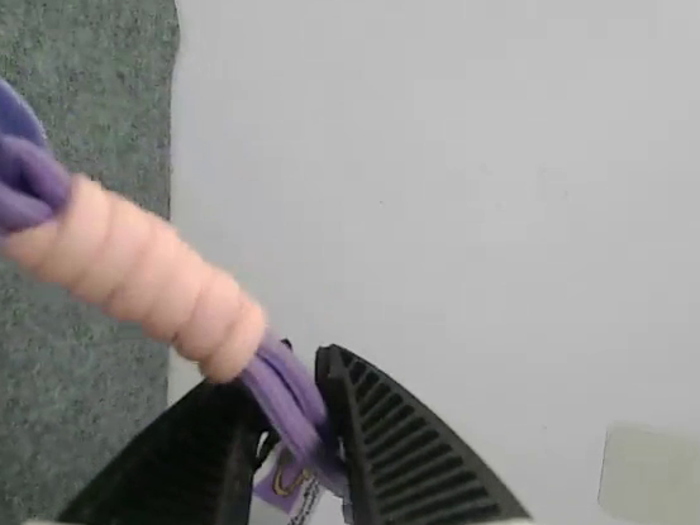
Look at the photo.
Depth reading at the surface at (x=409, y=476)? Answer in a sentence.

The surface at (x=409, y=476) sits about 3.4 inches away.

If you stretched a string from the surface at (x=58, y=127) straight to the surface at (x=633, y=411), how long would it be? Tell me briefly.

Looks like 16.1 inches.

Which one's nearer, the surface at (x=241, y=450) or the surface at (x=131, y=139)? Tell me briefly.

The surface at (x=241, y=450), I think.

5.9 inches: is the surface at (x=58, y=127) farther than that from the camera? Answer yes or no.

Yes.

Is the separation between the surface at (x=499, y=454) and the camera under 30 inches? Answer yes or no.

Yes.

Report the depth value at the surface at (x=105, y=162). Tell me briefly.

Approximately 16.1 inches.

